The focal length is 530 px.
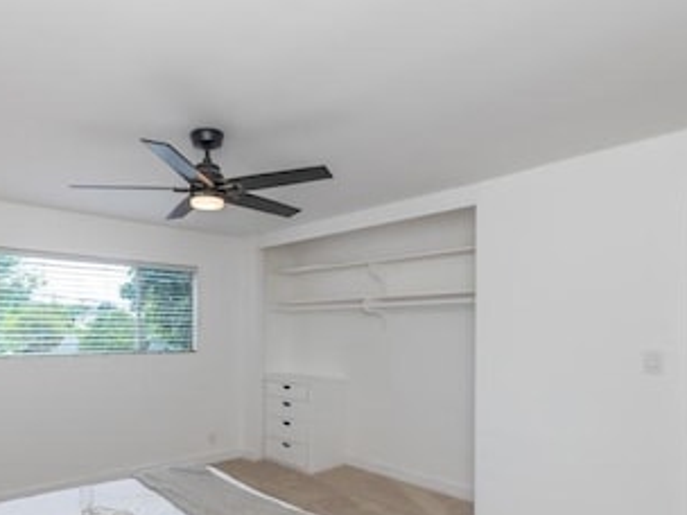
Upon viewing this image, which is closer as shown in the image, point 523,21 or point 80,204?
point 523,21

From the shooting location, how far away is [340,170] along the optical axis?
3.39 metres

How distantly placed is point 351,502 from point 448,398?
1189 millimetres

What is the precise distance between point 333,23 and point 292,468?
13.5 feet

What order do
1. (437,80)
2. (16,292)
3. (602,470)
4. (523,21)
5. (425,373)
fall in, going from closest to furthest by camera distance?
(523,21)
(437,80)
(602,470)
(16,292)
(425,373)

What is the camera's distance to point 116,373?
4.26m

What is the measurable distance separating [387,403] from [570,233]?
90.3 inches

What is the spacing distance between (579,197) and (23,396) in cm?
405

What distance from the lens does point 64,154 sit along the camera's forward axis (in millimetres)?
2854

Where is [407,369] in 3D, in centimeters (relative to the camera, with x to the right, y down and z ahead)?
(53, 103, 475)

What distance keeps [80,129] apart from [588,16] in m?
2.16

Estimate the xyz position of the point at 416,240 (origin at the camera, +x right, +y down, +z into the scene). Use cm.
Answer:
(58, -10, 482)

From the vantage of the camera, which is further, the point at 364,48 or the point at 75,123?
the point at 75,123

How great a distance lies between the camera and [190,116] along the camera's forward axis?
7.99 ft

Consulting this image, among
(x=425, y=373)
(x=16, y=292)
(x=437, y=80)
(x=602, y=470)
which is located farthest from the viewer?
(x=425, y=373)

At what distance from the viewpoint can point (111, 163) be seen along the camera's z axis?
3.01 metres

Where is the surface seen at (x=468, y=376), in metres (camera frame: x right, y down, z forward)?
(0.96, 0.99, 4.35)

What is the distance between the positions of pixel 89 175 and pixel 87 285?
1.44 meters

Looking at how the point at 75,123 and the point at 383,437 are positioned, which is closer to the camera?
the point at 75,123

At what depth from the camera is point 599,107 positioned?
268cm

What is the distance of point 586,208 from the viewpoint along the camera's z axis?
3.27 meters

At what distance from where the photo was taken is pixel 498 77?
2353mm

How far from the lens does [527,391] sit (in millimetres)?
3346
